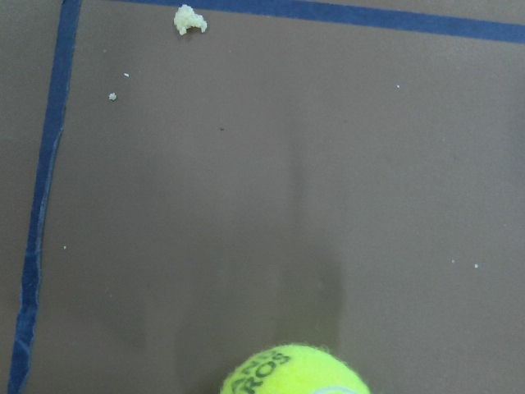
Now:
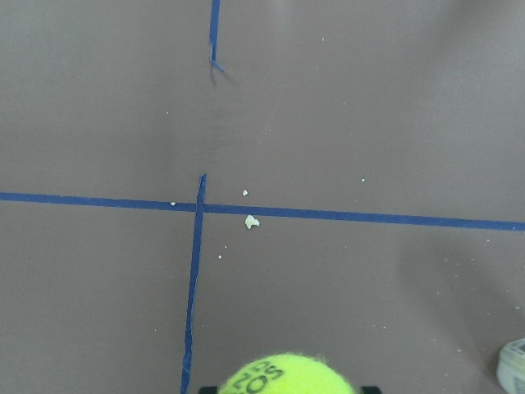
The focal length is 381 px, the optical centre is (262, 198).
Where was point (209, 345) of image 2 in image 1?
[78, 290]
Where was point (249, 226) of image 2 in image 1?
[183, 30]
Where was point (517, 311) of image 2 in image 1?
out of view
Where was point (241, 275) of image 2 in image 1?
[159, 139]
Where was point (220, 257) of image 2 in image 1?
[112, 96]
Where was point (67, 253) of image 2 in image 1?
out of view
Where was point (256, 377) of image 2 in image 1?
moved
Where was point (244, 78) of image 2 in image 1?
out of view
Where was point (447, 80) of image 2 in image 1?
out of view
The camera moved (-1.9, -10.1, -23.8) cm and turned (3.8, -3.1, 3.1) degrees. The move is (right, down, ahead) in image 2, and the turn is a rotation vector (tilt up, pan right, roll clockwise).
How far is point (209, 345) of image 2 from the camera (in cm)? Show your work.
Same point in image 1: (78, 290)
Lens distortion: small
Without the rotation = (78, 290) rotated by (-3.8, 3.1, -3.1) degrees = (105, 324)
Parallax in x = 105 - 209 = -104 px
Pixels from centre = 105 - 262 = -157 px
Depth = (focal length × move right - pixels from centre × move ahead) / parallax = (381 × (-1.9) - (-157) × (-23.8)) / (-104) = (-723.9 - 3736.6) / (-104) = -4460.5 / (-104) = 42.9 cm
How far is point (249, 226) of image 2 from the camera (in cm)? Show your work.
Same point in image 1: (183, 30)
Lens distortion: small
Without the rotation = (183, 30) rotated by (-3.8, 3.1, -3.1) degrees = (198, 65)
Parallax in y = 65 - 226 = -161 px
Pixels from centre = 65 - 198 = -133 px
Depth = (focal length × move down - pixels from centre × move ahead) / parallax = (381 × (-10.1) - (-133) × (-23.8)) / (-161) = (-3848.1 - 3165.4) / (-161) = -7013.5 / (-161) = 43.6 cm
